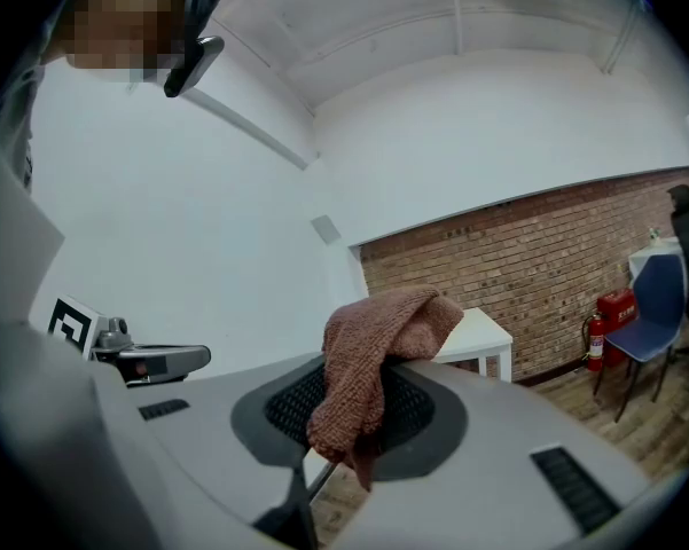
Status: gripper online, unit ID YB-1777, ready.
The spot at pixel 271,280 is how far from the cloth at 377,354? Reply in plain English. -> Around 88.0cm.
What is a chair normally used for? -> It is used for sitting on.
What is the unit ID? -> The unit ID is YB-1777.
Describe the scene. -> A brown textured cloth is draped over a dark mesh piece on a pale grey surface in the foreground. Behind it are white walls, a stretch of brickwork and a small white table. A blue chair and some red safety equipment stand on the wood-look floor at the right.
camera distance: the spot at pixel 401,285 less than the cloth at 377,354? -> Nope.
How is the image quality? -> Slightly soft, with wide-angle distortion and dark corners.
